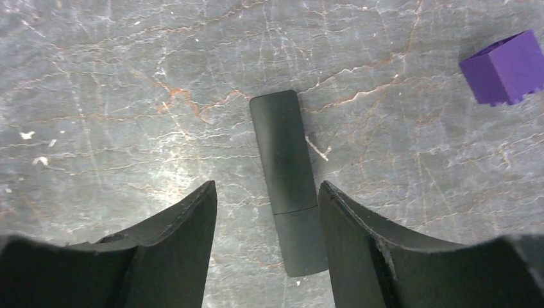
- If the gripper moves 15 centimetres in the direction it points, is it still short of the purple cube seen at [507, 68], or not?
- No
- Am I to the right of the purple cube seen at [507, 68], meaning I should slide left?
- No
